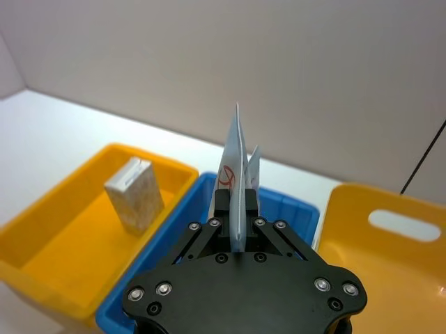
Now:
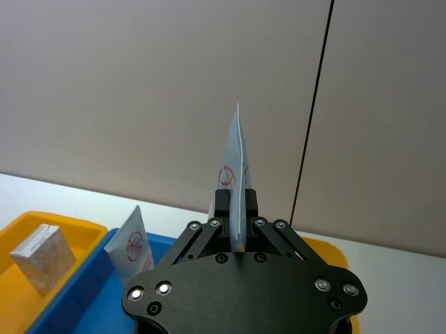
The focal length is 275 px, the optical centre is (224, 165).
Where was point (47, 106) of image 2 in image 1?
[134, 27]
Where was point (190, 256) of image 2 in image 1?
on the gripper
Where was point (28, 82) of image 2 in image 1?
out of view
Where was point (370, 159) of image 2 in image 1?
out of view
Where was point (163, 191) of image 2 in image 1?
[253, 137]
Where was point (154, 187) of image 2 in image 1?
[243, 132]
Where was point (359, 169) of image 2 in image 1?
out of view
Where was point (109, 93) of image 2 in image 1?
[212, 8]
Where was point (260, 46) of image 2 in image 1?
out of view
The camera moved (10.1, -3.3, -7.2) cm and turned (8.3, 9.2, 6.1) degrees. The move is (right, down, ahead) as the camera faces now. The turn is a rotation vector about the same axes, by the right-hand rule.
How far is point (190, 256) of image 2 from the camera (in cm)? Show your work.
Match in image 1: it moves with the camera, so can't triangulate
Depth ≈ 13.2 cm
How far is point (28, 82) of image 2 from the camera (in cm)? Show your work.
Match in image 1: out of view, so can't triangulate
Depth ≈ 51.5 cm
